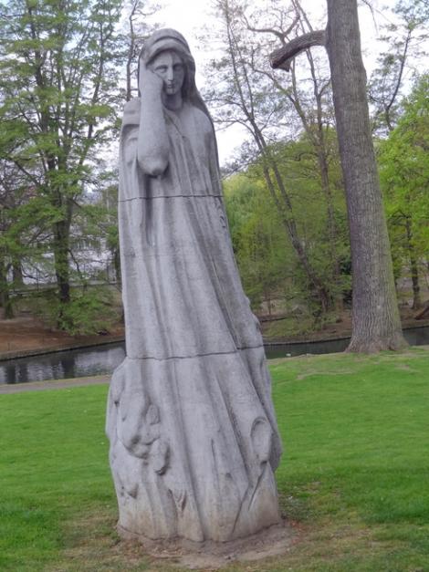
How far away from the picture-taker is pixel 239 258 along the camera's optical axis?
36344 mm

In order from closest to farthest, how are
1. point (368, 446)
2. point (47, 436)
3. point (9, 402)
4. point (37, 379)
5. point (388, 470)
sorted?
1. point (388, 470)
2. point (368, 446)
3. point (47, 436)
4. point (9, 402)
5. point (37, 379)

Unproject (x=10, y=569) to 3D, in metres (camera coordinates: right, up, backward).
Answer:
(-1.50, -2.08, -5.59)

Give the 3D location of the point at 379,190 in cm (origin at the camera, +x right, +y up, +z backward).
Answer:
(380, 221, -1759)

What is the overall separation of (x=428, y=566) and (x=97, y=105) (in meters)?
33.4

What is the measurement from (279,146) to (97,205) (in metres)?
9.59

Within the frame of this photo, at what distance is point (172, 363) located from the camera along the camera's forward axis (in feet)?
18.9

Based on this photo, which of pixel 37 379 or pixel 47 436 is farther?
pixel 37 379

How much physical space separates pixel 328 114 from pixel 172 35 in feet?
96.3

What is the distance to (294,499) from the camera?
6.91 m

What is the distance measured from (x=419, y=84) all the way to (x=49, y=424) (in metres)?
19.4

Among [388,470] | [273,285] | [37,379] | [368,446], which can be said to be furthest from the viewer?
[273,285]

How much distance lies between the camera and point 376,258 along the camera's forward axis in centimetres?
1753

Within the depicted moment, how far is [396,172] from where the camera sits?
2556cm

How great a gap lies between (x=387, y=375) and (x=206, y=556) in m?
10.1

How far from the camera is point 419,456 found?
841cm

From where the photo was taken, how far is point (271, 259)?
3484 cm

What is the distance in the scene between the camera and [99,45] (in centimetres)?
3841

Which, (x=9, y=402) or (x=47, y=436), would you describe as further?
(x=9, y=402)

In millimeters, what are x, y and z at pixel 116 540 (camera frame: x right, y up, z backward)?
(-770, -1997, -5980)

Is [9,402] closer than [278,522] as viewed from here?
No

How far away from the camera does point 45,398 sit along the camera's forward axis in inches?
597

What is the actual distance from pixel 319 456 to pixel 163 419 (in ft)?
12.5
